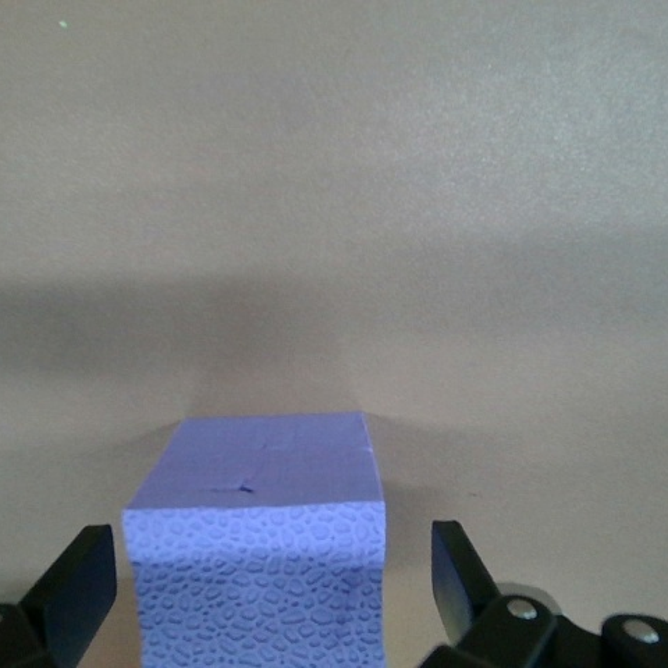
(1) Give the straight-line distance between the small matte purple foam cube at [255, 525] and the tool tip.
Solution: My estimate: 5.1 cm.
